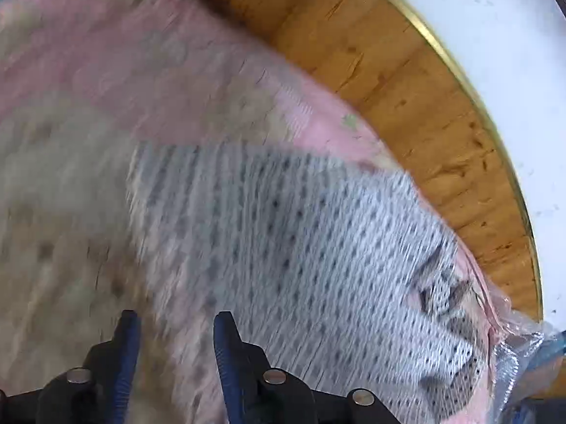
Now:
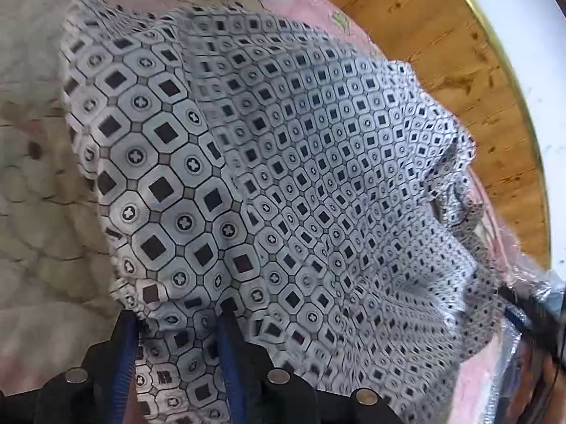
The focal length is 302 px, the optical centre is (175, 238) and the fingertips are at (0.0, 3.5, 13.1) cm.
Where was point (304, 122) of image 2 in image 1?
[318, 255]
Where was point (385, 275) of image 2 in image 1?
[365, 367]
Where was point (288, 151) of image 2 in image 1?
[304, 282]
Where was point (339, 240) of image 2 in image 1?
[331, 346]
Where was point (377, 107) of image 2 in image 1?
[375, 234]
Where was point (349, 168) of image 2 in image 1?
[347, 287]
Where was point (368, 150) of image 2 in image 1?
[364, 269]
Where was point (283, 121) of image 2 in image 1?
[302, 258]
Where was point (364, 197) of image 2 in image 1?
[355, 308]
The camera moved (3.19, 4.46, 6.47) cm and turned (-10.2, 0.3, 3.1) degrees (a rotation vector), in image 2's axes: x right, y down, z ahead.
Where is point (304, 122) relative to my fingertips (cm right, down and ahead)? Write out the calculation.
Same point in image 1: (318, 255)
Lens distortion: too large to triangulate
Estimated depth ≈ 16.6 cm
Right of the camera ≈ 8.0 cm
Down from the camera ≈ -7.3 cm
From the fingertips = (right, down, depth) − fingertips = (8.0, -7.3, 16.6) − (0.0, 3.5, 13.1) = (8.0, -10.8, 3.5) cm
Between the fingers? no
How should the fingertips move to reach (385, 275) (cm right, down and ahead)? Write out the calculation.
Same point in image 1: (365, 367)
Lens distortion: too large to triangulate
Estimated depth ≈ 19.4 cm
Right of the camera ≈ 16.4 cm
Down from the camera ≈ 2.9 cm
From the fingertips = (right, down, depth) − fingertips = (16.4, 2.9, 19.4) − (0.0, 3.5, 13.1) = (16.4, -0.6, 6.3) cm
Between the fingers? no
